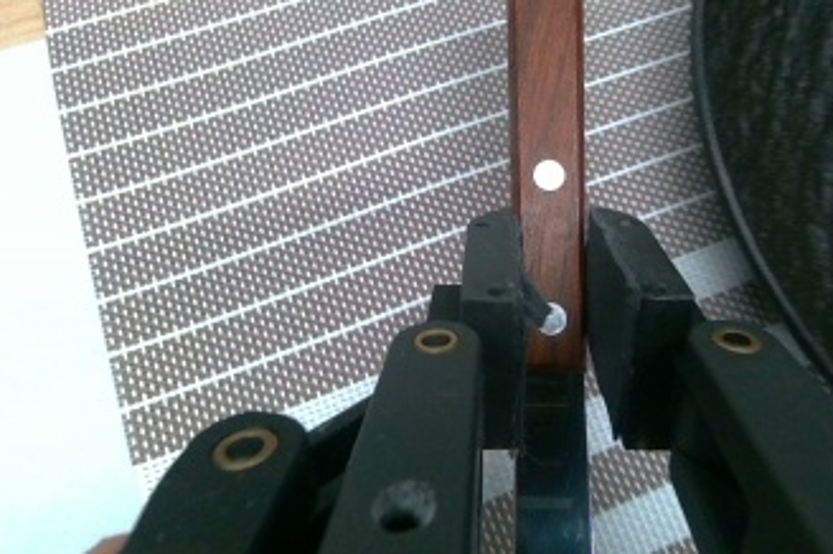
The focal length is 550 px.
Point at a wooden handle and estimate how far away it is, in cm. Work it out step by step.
Pixel: (549, 138)
Edge pixels: (511, 157), (582, 157)
Span in the image = 582 - 511 = 71 px
Real span ≈ 1.3 cm
Distance = focal length * real span / span in the image = 550 * 1.3 / 71 = 10.1 cm
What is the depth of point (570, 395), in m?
0.092
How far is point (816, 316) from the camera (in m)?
0.107
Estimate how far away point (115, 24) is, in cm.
14.4
